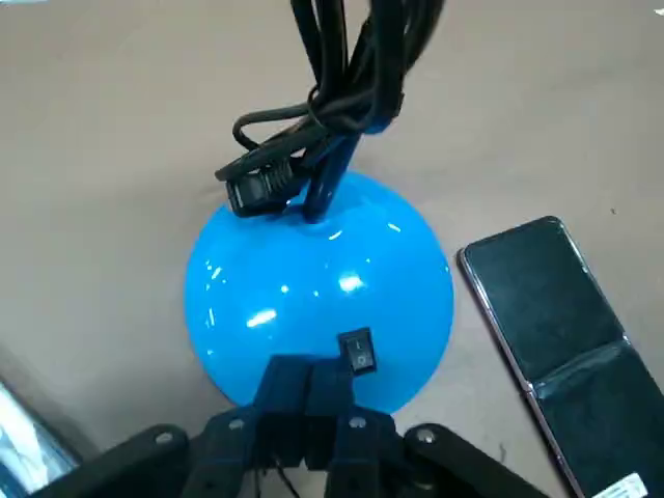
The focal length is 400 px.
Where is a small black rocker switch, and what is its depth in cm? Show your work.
Position in the image: (360, 350)
Endpoints: (353, 331), (361, 375)
Size in pixels = sqrt((361 - 353)^2 + (375 - 331)^2) = 45 px
Actual size ≈ 2.0 cm
Distance from the camera = focal length * actual size / size in pixels = 400 * 2.0 / 45 = 17.8 cm
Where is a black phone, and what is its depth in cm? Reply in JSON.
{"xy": [565, 352], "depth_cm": 21.8}
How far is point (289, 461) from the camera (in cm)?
10.9
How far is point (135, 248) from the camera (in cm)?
20.3
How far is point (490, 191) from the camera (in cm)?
25.2
